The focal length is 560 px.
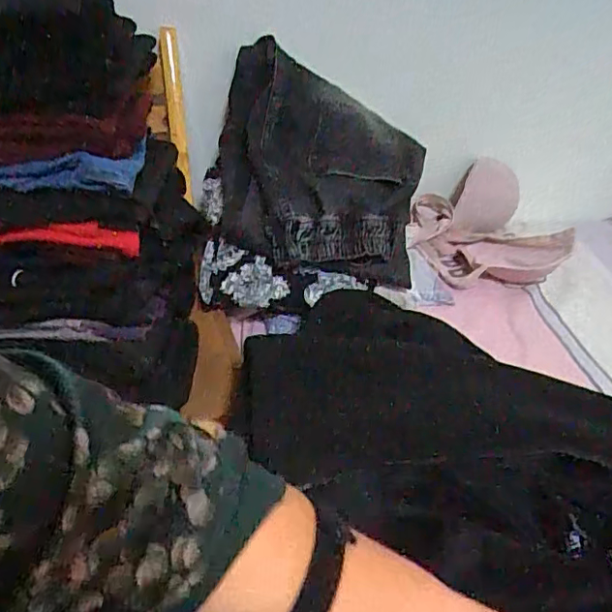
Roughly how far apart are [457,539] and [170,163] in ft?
1.629

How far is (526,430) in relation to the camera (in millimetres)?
582

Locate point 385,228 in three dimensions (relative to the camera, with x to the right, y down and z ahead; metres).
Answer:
(0.098, -0.096, 0.689)

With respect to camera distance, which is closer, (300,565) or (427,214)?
(300,565)

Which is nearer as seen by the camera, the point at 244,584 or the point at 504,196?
the point at 244,584

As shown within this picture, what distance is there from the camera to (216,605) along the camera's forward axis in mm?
259

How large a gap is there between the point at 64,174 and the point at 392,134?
43.2 cm

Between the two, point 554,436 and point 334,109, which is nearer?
point 554,436

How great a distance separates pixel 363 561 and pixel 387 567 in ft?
0.058

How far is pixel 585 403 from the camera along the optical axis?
604mm

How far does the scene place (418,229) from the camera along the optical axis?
0.865 m

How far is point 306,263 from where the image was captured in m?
0.680

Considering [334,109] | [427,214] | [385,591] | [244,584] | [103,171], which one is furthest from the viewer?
[427,214]

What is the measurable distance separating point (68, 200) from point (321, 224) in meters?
0.282

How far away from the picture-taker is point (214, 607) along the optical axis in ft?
0.850

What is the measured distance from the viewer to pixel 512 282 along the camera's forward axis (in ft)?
2.668

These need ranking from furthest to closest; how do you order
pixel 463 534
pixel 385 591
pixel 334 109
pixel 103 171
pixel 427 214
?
pixel 427 214, pixel 334 109, pixel 463 534, pixel 103 171, pixel 385 591

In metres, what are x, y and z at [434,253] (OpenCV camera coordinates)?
(0.200, -0.082, 0.873)

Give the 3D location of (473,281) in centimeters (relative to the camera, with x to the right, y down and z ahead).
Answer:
(24.3, -3.6, 81.4)

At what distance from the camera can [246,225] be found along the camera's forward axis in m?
0.676

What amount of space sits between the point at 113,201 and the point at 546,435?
0.481 meters

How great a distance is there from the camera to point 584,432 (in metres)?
0.586

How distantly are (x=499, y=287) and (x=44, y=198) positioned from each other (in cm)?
60.7
